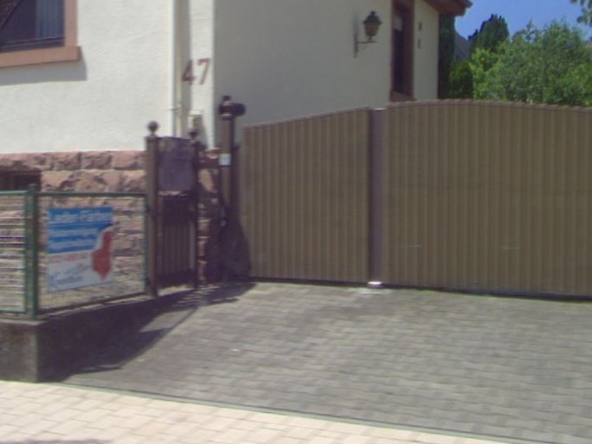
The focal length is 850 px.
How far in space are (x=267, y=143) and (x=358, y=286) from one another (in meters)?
1.51

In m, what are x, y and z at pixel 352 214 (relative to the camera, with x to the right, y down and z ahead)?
(0.48, -0.07, 7.62)

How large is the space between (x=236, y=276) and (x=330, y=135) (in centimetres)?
165

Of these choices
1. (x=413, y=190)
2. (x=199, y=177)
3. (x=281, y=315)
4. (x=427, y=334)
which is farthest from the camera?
(x=199, y=177)

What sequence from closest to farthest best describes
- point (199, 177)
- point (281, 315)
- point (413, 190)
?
point (281, 315) < point (413, 190) < point (199, 177)

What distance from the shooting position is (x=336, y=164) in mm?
7685

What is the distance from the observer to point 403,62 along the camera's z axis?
14.5 meters

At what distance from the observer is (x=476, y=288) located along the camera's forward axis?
7273 millimetres

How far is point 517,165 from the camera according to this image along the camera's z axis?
281 inches

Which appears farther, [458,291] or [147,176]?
[147,176]

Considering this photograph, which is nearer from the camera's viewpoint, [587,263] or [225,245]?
[587,263]

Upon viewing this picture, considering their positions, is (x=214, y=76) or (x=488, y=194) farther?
(x=214, y=76)

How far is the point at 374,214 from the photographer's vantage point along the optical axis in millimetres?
7590

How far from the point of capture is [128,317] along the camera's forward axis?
6797 millimetres

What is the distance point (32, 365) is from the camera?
570cm

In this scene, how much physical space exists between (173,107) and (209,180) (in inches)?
31.0

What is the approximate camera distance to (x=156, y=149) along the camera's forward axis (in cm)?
720

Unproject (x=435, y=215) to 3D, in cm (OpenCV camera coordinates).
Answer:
(115, -5, 737)

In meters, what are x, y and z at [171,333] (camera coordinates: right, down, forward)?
(-1.01, 0.86, 6.71)

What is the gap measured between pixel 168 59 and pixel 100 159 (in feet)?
4.09

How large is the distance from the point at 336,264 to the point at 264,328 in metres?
1.28

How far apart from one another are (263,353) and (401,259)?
1867 mm

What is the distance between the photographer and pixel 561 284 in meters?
7.02
